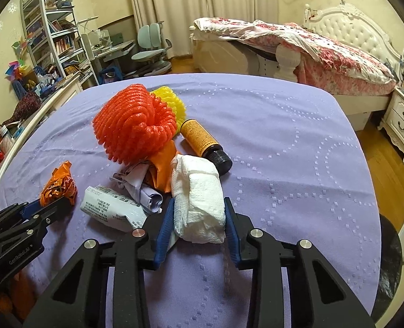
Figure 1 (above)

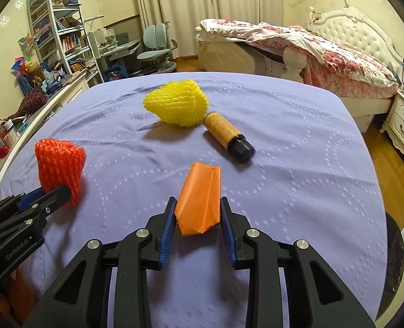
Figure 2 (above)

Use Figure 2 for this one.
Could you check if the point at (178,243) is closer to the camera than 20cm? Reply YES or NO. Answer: YES.
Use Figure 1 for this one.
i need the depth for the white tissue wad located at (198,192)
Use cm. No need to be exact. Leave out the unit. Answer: 10
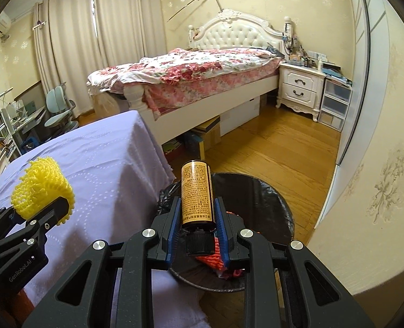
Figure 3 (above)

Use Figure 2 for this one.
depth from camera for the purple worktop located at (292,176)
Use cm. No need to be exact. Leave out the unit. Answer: 14
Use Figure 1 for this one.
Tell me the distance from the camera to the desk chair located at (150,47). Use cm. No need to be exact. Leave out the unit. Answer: 185
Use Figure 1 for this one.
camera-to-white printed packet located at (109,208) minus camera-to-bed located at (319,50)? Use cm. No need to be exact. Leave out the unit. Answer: -31
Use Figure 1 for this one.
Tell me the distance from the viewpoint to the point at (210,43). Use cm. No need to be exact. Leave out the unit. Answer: 114
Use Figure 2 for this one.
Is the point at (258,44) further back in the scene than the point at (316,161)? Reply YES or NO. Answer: YES.
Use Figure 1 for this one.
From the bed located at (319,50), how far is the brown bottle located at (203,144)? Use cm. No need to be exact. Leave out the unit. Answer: 71
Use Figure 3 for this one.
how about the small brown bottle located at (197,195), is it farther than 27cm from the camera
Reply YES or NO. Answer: NO.
